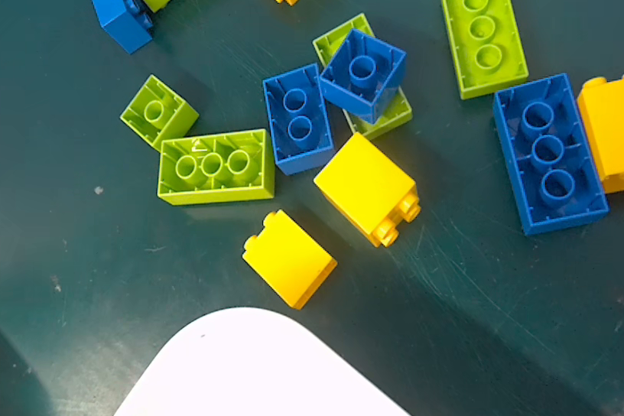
<question>Determine whether the blue studded plastic brick at pixel <303, 145> is wider than 0.013 m.</question>
<answer>yes</answer>
<question>length the blue studded plastic brick at pixel <303, 145> please
Tell me briefly.</question>
<answer>Roughly 0.054 m at its longest.</answer>
<question>How far does the blue studded plastic brick at pixel <303, 145> sit from the yellow brick at pixel <364, 183>? Tell me briefly.</question>
<answer>Around 0.043 m.</answer>
<question>Checking: how far is the green brick at pixel <486, 47> from my camera right now? Tell me briefly.</question>
<answer>Somewhere near 0.263 m.</answer>
